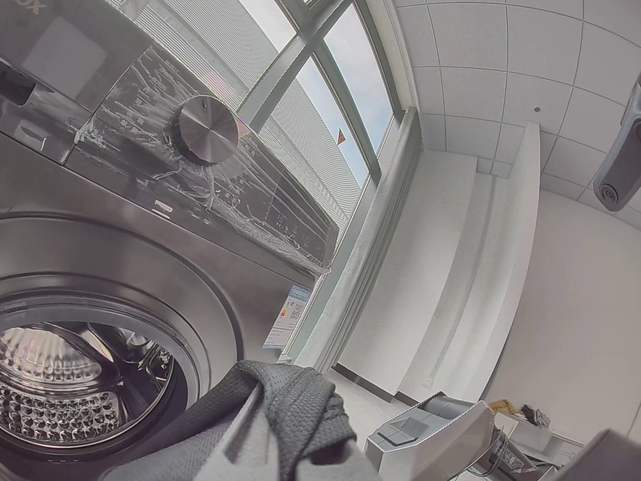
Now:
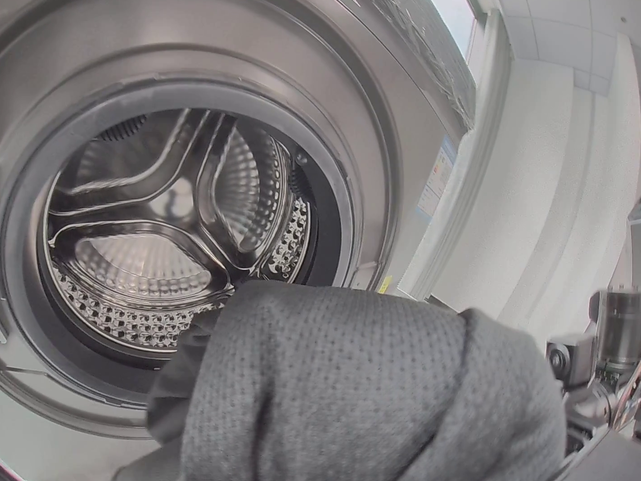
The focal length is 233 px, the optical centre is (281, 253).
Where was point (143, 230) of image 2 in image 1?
[39, 325]
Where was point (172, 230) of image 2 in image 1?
[65, 328]
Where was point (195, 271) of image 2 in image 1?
[86, 364]
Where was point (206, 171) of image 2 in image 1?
hidden
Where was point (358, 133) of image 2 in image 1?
[196, 310]
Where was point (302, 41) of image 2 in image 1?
[141, 256]
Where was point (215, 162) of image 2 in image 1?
hidden
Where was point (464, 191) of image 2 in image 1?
[365, 271]
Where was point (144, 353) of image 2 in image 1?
[40, 447]
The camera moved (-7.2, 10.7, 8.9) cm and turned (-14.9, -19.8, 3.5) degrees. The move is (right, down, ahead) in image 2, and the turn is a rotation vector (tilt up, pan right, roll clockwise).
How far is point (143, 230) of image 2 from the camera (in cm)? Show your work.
In image 1: (39, 325)
Lens distortion: too large to triangulate
Depth by eye ~ 40.5 cm
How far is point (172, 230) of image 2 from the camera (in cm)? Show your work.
In image 1: (65, 328)
Lens distortion: too large to triangulate
Depth by eye ~ 43.2 cm
